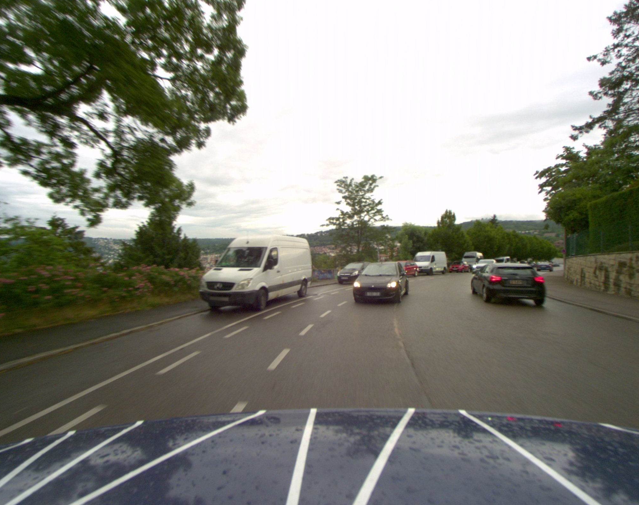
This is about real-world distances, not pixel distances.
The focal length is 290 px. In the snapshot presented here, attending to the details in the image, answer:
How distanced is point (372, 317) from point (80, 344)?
7105 mm

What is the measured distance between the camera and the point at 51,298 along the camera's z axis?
285 inches

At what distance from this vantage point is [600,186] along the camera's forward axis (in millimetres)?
21830

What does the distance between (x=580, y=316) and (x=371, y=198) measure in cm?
2477

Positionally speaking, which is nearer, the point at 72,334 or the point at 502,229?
the point at 72,334

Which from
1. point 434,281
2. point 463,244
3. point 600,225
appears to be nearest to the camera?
point 600,225

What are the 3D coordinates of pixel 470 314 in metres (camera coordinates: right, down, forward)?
(4.72, 1.96, 9.05)

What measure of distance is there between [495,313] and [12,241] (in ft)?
86.4

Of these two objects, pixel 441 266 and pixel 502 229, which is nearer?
pixel 441 266

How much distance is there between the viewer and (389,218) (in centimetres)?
3189

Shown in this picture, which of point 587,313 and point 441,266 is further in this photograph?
point 441,266

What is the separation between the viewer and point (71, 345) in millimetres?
5849

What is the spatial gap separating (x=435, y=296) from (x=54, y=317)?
1358cm

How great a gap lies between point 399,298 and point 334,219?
22.2 metres

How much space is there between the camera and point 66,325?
712 cm

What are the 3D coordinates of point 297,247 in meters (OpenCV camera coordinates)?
(-0.93, -0.20, 12.18)

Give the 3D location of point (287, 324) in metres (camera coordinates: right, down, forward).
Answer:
(-0.87, 1.95, 7.74)

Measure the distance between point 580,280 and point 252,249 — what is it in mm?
17240

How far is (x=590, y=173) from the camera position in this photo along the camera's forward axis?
20.5 metres

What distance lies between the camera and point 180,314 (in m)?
9.24

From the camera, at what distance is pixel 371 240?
33668 millimetres

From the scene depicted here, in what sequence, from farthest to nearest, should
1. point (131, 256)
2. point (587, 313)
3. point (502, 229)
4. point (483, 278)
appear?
point (502, 229) > point (131, 256) > point (483, 278) > point (587, 313)

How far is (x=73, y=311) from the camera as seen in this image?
8031 millimetres
